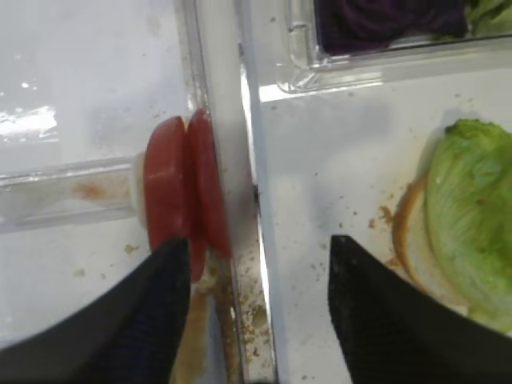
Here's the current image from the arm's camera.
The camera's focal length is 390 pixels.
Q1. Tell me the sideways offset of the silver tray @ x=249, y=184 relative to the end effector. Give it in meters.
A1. Looks like 0.005 m left.

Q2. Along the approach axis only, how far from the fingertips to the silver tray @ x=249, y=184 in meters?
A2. About 0.125 m.

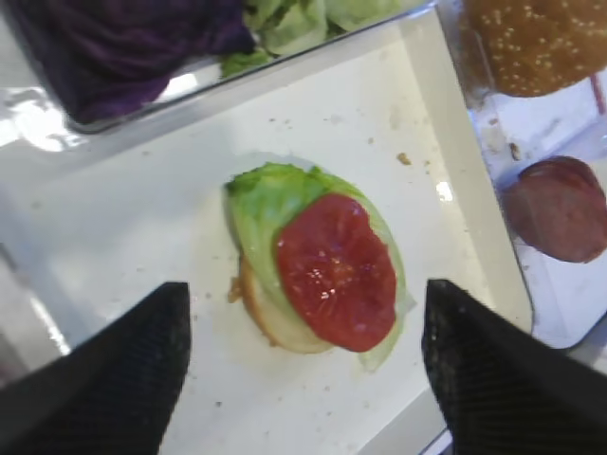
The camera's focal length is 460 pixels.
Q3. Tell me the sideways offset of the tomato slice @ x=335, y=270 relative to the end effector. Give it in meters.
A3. Looks like 0.015 m right.

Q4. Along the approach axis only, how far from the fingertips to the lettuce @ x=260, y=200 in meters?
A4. About 0.103 m.

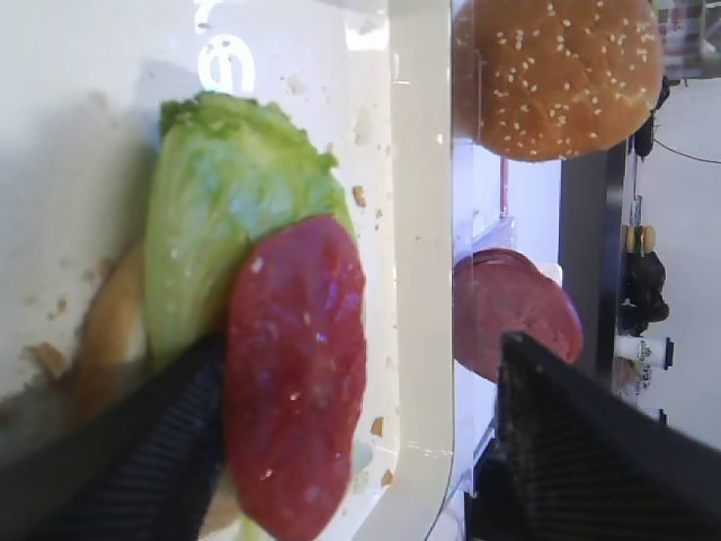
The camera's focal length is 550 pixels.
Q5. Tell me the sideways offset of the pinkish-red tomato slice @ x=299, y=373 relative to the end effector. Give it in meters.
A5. Looks like 0.015 m left.

